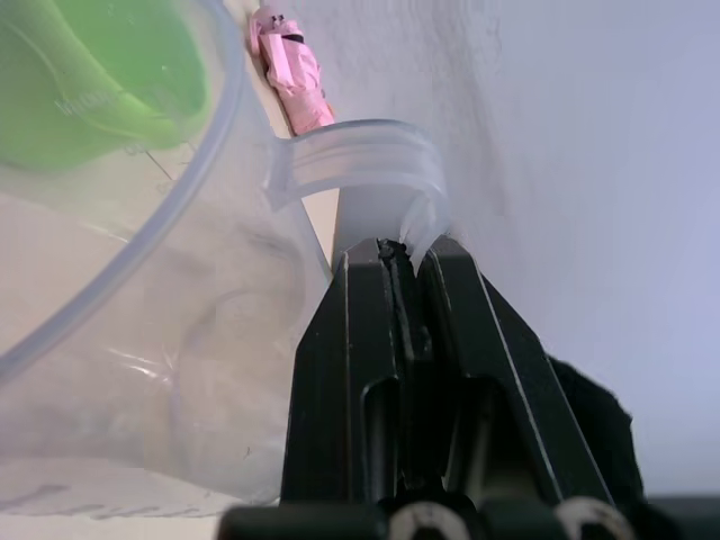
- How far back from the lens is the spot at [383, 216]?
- 8.2 centimeters
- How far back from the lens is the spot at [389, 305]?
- 6.4 centimeters
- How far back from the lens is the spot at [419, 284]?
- 7.1 centimeters
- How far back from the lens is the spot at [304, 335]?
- 6.4 centimeters
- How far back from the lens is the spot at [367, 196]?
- 8.2 centimeters
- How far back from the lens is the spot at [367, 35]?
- 70.2 centimeters
